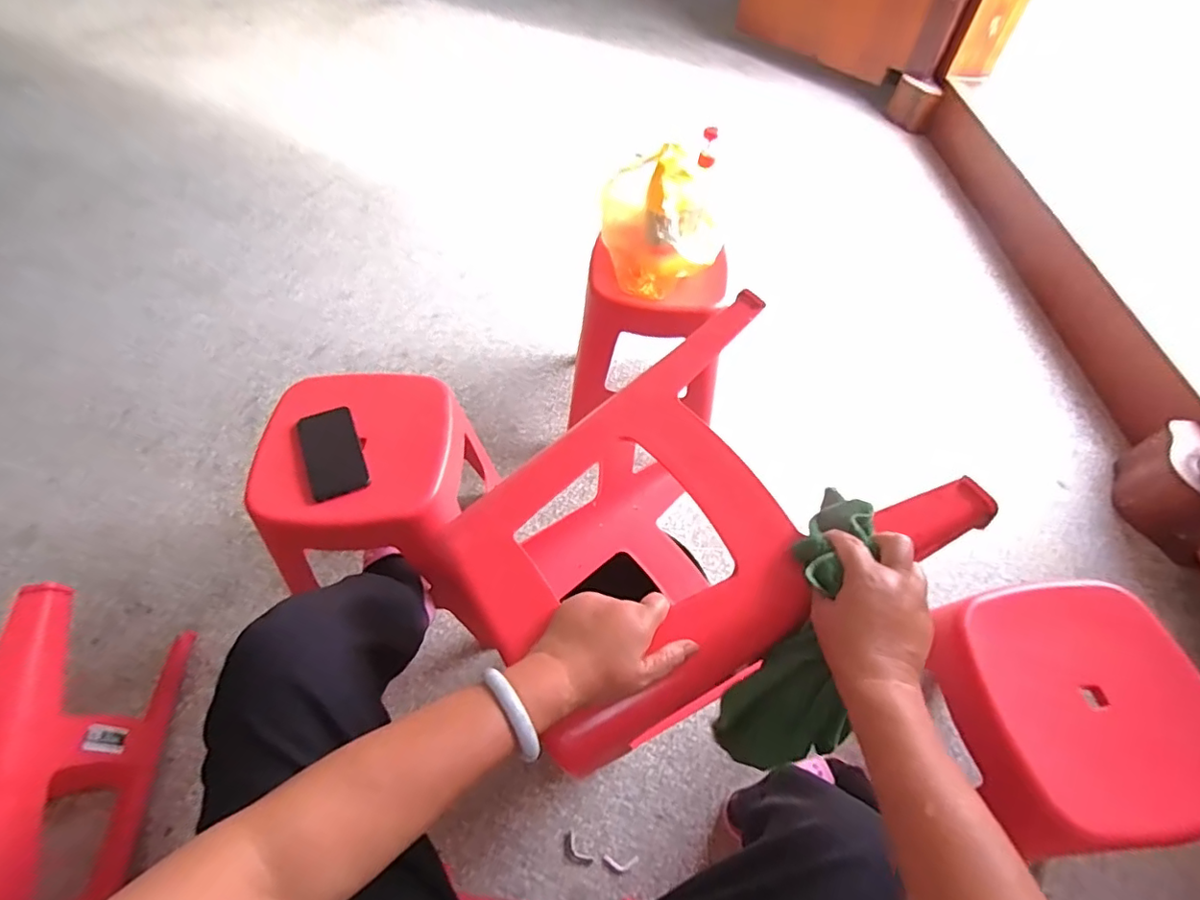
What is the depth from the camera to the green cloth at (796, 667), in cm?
49.0
